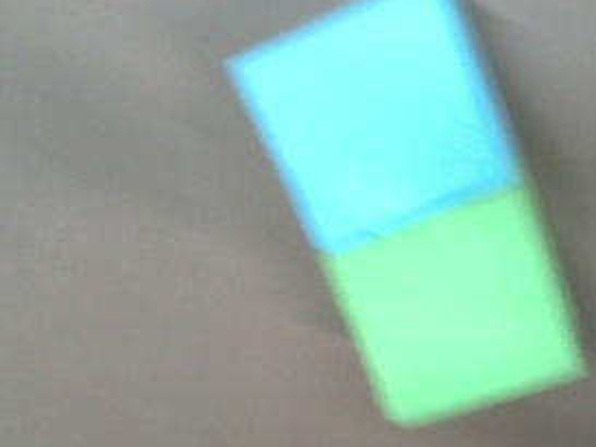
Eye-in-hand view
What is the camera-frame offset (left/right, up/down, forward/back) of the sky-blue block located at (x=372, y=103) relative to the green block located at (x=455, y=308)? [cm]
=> left: 2, up: 6, back: 2
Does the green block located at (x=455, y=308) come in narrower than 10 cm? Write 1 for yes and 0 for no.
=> 1
